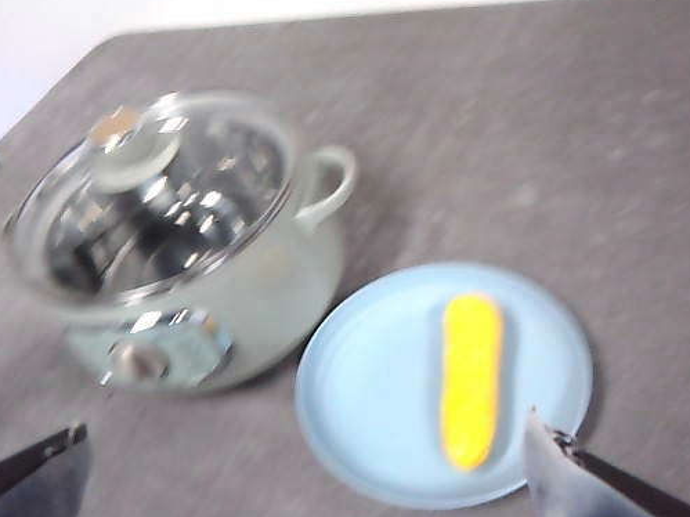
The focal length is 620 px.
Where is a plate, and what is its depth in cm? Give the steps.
Position in the image: (367, 383)
Edge pixels: (344, 481), (540, 286)
Size in pixels = sqrt((540 - 344)^2 + (481 - 286)^2) = 276 px
Real size ≈ 19.8 cm
Distance from the camera = focal length * real size / size in pixels = 620 * 19.8 / 276 = 44.5 cm
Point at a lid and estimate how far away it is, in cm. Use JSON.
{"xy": [168, 187], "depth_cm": 54.3}
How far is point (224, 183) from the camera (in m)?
0.554
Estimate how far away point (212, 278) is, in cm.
40.4
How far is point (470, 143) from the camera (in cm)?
60.5
